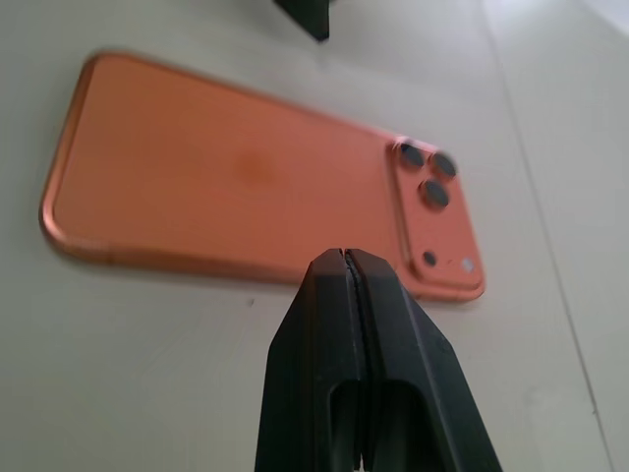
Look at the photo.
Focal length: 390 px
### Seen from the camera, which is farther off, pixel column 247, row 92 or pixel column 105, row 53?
The farther one is pixel column 247, row 92.

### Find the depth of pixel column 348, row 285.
Close to 74 mm.

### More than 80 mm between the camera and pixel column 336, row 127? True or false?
true

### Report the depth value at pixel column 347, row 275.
I'd estimate 77 mm.

